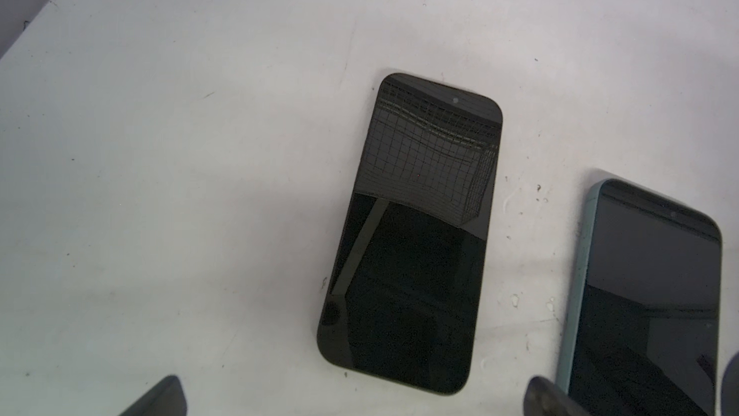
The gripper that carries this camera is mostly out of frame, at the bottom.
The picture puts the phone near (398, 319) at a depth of 16.0 centimetres.
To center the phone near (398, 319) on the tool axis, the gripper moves 2.1 centimetres right and 2.9 centimetres down.
